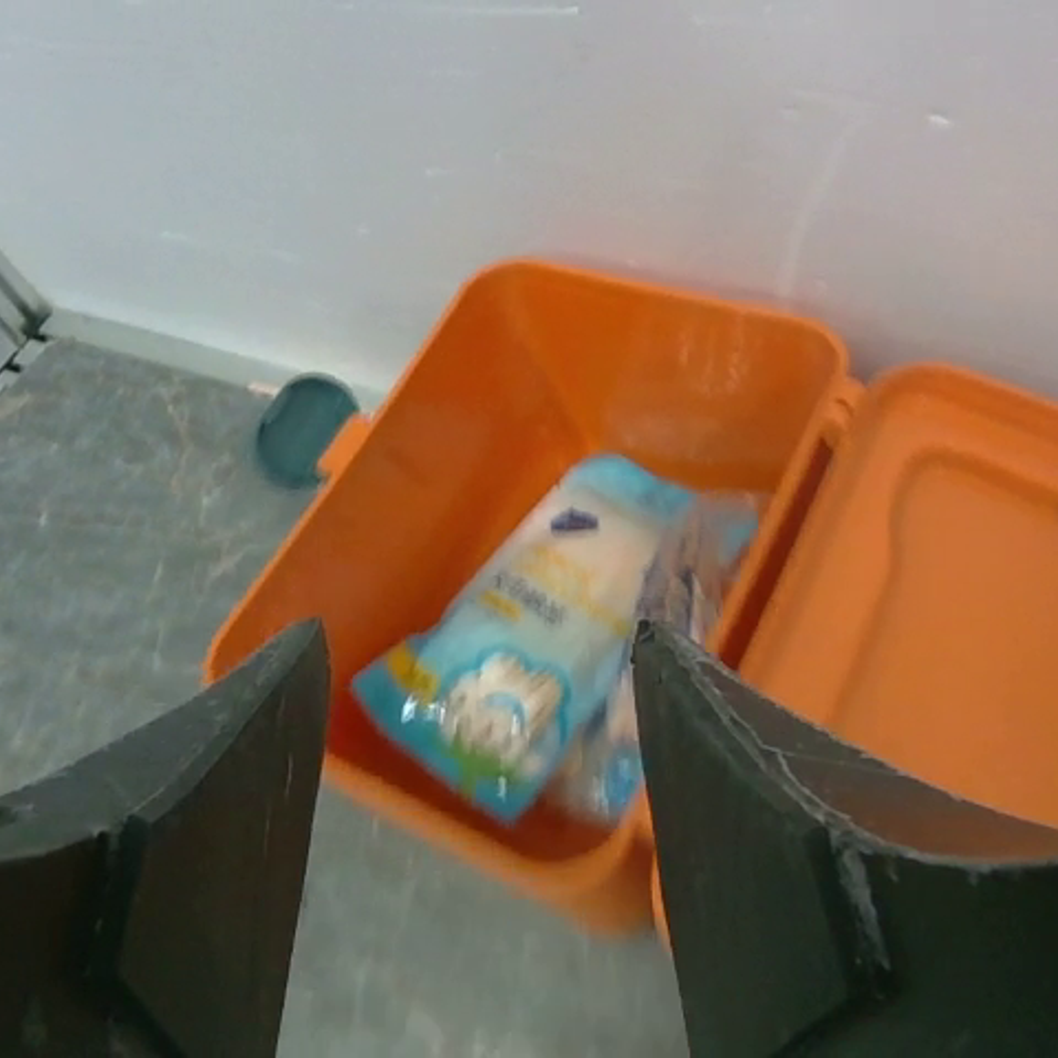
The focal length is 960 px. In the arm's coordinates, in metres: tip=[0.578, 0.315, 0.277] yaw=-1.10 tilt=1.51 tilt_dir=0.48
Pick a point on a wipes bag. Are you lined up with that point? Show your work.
Wipes bag: at (483, 693)
Where the gripper would land if lowered vertically: (593, 880)
Error right in the image ~ -0.049 m
Error up in the image ~ 0.101 m
Image right, in the arm's axes = (cos(yaw), sin(yaw)) = (cos(-1.10), sin(-1.10)) = (0.454, -0.891)
Image up, in the arm's axes = (-sin(yaw), cos(yaw)) = (0.891, 0.454)
Move = error right * image right + error up * image up = -0.049 * (0.454, -0.891) + 0.101 * (0.891, 0.454) = (0.068, 0.090) m
Target = tip + move = (0.578, 0.315) + (0.068, 0.090) = (0.646, 0.405) m
Distance to move = sqrt(0.068**2 + 0.090**2) = 0.113 m
Lined up (within 0.02 m)? 0.113 >= 0.02, so no
